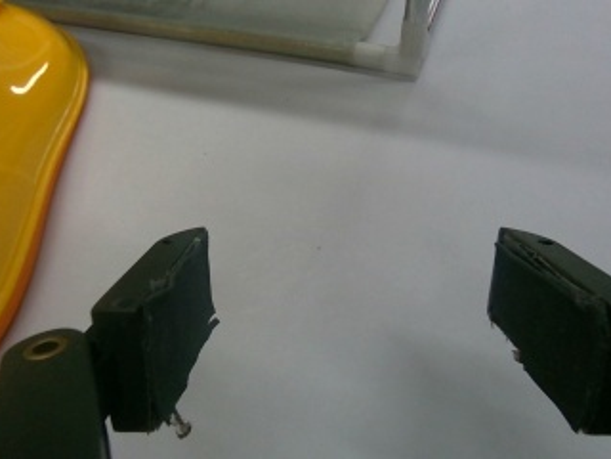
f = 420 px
Q1. What distance separates the spot at column 388, row 205 from the spot at column 459, row 58 in m? No need to be exact. Digits only.
A1. 0.10

Q2. What depth does the camera see the spot at column 459, row 58 at in m? No need to be exact. Digits only.
A2. 0.21

Q3. Measure how far the spot at column 239, row 33 and the spot at column 48, row 199 are from each other. I need it in m. No need to be exact. Digits only.
A3. 0.13

Q4. Distance of the spot at column 302, row 94 from the lens in m? No need to be exact. Digits only.
A4. 0.20

